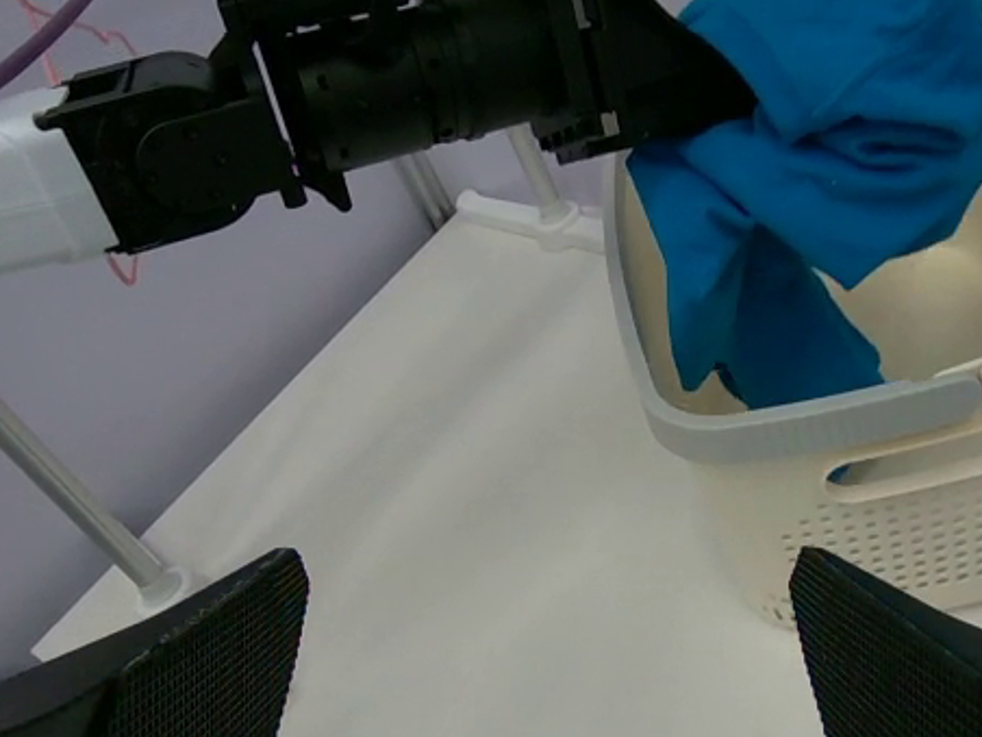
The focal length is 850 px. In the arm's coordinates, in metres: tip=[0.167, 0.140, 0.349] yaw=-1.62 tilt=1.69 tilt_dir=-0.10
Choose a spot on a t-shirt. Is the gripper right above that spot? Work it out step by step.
T-shirt: pixel (828, 125)
Where the gripper would land: below the image
Gap right in the image ≈ 0.099 m
Gap up in the image ≈ 0.242 m
Image right, in the arm's axes = (cos(yaw), sin(yaw)) = (cos(-1.62), sin(-1.62)) = (-0.049, -0.999)
Image up, in the arm's axes = (-sin(yaw), cos(yaw)) = (0.999, -0.049)
Move = gap right × image right + gap up × image up = 0.099 × (-0.049, -0.999) + 0.242 × (0.999, -0.049) = (0.237, -0.111) m
Target = tip + move = (0.167, 0.140) + (0.237, -0.111) = (0.404, 0.029) m
Distance to move = √(0.237² + (-0.111)²) = 0.262 m
Lined up (within 0.02 m)? 0.262 ≥ 0.02, so no
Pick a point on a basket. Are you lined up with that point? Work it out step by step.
Basket: pixel (980, 472)
Where the gripper would land: below the image
Gap right in the image ≈ 0.126 m
Gap up in the image ≈ 0.180 m
Image right, in the arm's axes = (cos(yaw), sin(yaw)) = (cos(-1.62), sin(-1.62)) = (-0.049, -0.999)
Image up, in the arm's axes = (-sin(yaw), cos(yaw)) = (0.999, -0.049)
Move = gap right × image right + gap up × image up = 0.126 × (-0.049, -0.999) + 0.180 × (0.999, -0.049) = (0.174, -0.135) m
Target = tip + move = (0.167, 0.140) + (0.174, -0.135) = (0.341, 0.005) m
Distance to move = √(0.174² + (-0.135)²) = 0.220 m
Lined up (within 0.02 m)? 0.220 ≥ 0.02, so no
